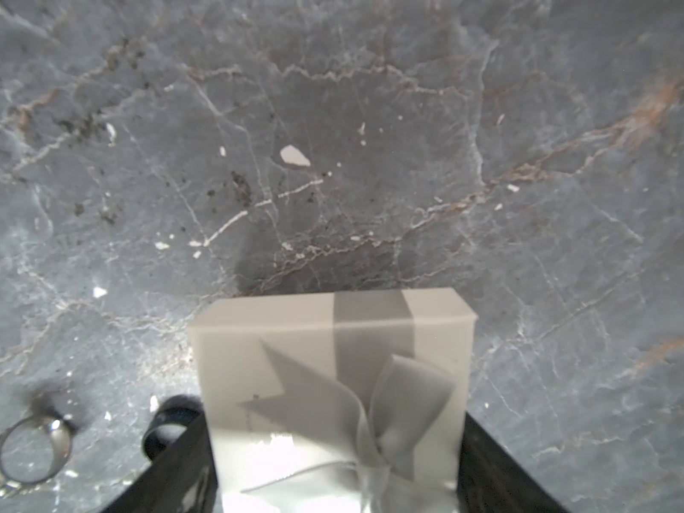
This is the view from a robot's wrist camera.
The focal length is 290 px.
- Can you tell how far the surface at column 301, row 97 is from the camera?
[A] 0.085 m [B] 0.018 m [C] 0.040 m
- [A] 0.085 m
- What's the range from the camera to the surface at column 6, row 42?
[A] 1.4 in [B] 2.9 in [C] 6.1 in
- [B] 2.9 in
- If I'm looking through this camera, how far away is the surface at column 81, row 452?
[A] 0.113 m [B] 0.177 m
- [A] 0.113 m
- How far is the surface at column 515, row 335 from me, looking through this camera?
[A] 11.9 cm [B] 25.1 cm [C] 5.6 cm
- [A] 11.9 cm
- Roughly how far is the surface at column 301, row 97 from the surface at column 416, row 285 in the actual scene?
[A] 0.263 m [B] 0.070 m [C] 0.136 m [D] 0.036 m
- [B] 0.070 m
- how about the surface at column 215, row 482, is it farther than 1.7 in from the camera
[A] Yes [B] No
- [A] Yes
